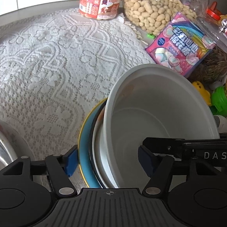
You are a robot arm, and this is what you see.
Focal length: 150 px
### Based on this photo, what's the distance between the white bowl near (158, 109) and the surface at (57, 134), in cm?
14.8cm

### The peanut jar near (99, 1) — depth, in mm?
304mm

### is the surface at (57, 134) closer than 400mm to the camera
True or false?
true

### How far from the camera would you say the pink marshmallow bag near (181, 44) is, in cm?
27.7cm

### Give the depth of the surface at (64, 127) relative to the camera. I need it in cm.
21.6cm

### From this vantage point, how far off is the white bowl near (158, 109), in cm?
17.2cm

